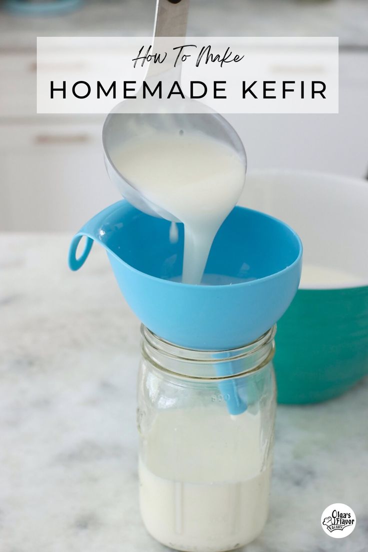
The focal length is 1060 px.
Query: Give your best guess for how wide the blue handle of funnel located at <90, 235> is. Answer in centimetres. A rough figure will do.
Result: approximately 2 centimeters
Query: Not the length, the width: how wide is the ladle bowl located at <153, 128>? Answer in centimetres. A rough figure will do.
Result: approximately 9 centimeters
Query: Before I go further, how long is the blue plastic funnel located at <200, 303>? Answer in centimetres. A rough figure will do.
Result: approximately 14 centimeters
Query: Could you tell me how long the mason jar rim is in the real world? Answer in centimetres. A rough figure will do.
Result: approximately 8 centimeters
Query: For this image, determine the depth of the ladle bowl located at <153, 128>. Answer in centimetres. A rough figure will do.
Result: approximately 72 centimeters
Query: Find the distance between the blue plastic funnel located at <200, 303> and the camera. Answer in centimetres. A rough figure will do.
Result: approximately 62 centimeters
